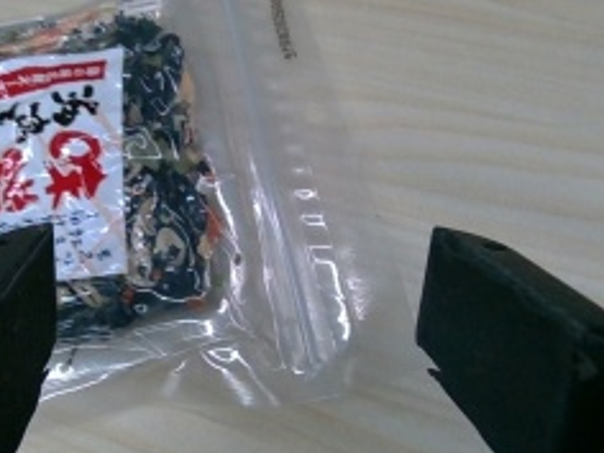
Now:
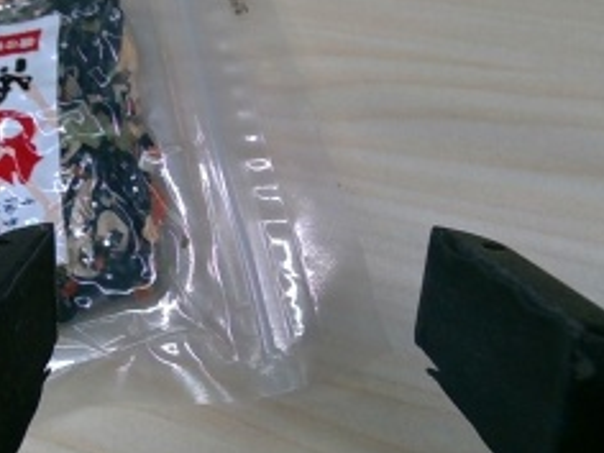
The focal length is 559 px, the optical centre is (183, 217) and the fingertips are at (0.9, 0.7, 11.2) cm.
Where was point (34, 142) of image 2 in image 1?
[99, 161]
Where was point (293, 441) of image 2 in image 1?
[332, 445]
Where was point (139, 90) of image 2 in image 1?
[197, 121]
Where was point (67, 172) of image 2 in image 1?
[130, 191]
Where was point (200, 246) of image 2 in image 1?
[252, 264]
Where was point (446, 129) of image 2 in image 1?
[475, 172]
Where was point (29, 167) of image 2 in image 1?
[94, 184]
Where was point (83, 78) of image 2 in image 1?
[145, 106]
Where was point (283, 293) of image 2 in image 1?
[326, 310]
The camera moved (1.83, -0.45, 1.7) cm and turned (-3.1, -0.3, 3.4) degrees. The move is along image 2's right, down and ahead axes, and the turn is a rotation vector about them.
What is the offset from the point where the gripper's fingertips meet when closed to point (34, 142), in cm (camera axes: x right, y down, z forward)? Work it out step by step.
Same point in image 1: (99, 161)
Lens distortion: small
With the camera's turn undone = (99, 161) rotated by (3.1, 0.3, -3.4) degrees = (97, 135)
Shift in x = 97 - 34 = 63 px
Pixels from centre = 97 - 183 = -86 px
Depth = (focal length * move right - pixels from centre * move ahead) / shift = (559 * 1.83 - (-86) * 1.7) / 63 = (1022.97 - (-146.2)) / 63 = 1169.17 / 63 = 18.6 cm
Right of the camera = (x - centre x) * depth / focal length = (34 - 183) * 18.6 / 559 = -5.0 cm
Down from the camera = (y - centre y) * depth / focal length = (142 - 217) * 18.6 / 559 = -2.5 cm
Offset = (right, down, depth) - fingertips = (-5.0, -2.5, 18.6) - (0.9, 0.7, 11.2) = (-5.9, -3.2, 7.4) cm
Would the fingertips close on that exact spot? no
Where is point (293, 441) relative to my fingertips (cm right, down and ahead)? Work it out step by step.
Same point in image 1: (332, 445)
Lens distortion: small
With the camera's turn undone = (332, 445) rotated by (3.1, 0.3, -3.4) degrees = (344, 402)
Shift in x = 344 - 293 = 51 px
Pixels from centre = 344 - 183 = 161 px
Depth = (focal length * move right - pixels from centre * move ahead) / shift = (559 * 1.83 - 161 * 1.7) / 51 = (1022.97 - 273.7) / 51 = 749.27 / 51 = 14.7 cm
Right of the camera = (x - centre x) * depth / focal length = (293 - 183) * 14.7 / 559 = 2.9 cm
Down from the camera = (y - centre y) * depth / focal length = (441 - 217) * 14.7 / 559 = 5.9 cm
Offset = (right, down, depth) - fingertips = (2.9, 5.9, 14.7) - (0.9, 0.7, 11.2) = (2.0, 5.2, 3.5) cm
Would the fingertips close on that exact spot? no
